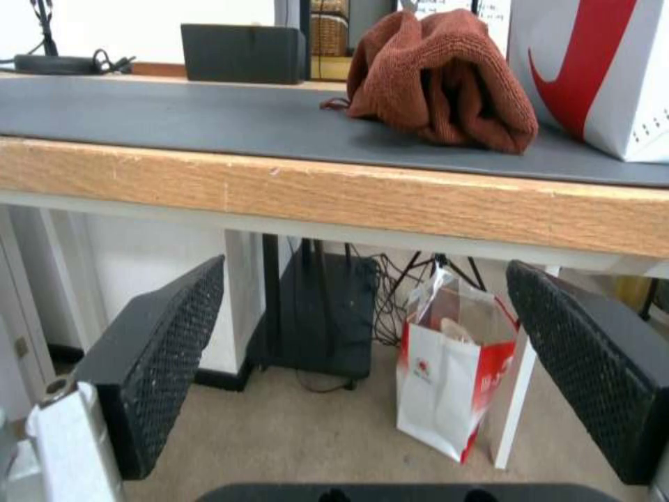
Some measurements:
1. Say how far pixel [113, 173] is from pixel [306, 196]. [meters]
0.111
2. What's the distance from my viewpoint to pixel [306, 196] in meters?
0.173
3. does the camera sit more than 2 metres from pixel [550, 437]
True or false?
False.
4. Compare the depth of pixel [28, 119] and pixel [131, 46]; which is closer to the camera?
pixel [28, 119]
5. Checking: how far is pixel [436, 133] from my camera right now in meters?
0.205
6. Pixel [467, 198] closer than 0.07 metres to the lens? True or false?
False.
7. the depth at pixel [113, 173] in meters?
0.187
